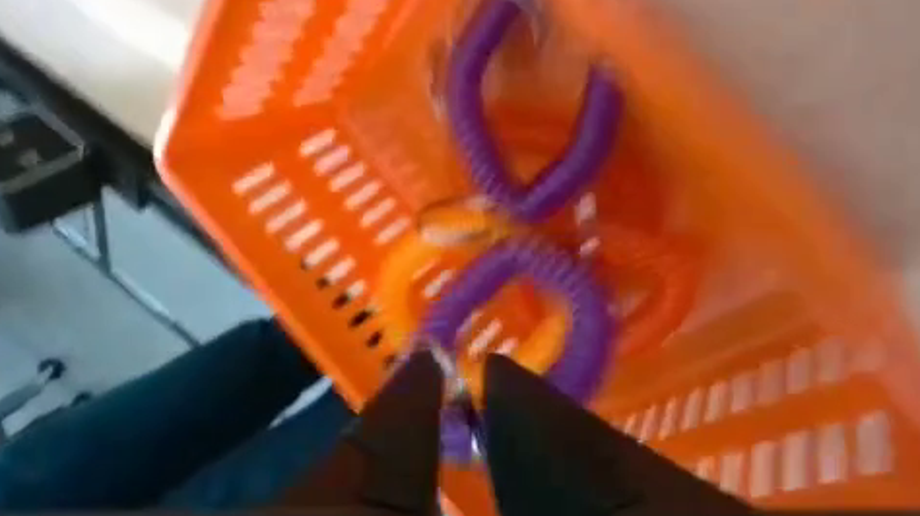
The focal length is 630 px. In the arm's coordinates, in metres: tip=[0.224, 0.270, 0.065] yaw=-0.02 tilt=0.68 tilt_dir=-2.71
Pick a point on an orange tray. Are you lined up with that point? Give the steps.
Orange tray: pixel (787, 396)
Where the gripper would land if lowered vertically: (562, 273)
Offset right in the picture ≈ 0.050 m
Offset up in the picture ≈ -0.025 m
Picture right, in the arm's axes = (cos(yaw), sin(yaw)) = (cos(-0.02), sin(-0.02)) = (1.000, -0.020)
Picture up, in the arm's axes = (-sin(yaw), cos(yaw)) = (0.020, 1.000)
Move = offset right * picture right + offset up * picture up = 0.050 * (1.000, -0.020) + (-0.025) * (0.020, 1.000) = (0.050, -0.026) m
Goal = tip + move = (0.224, 0.270) + (0.050, -0.026) = (0.274, 0.244) m
Length of the move = sqrt(0.050^2 + (-0.026)^2) = 0.056 m
Lined up (within 0.02 m)? 0.056 >= 0.02, so no
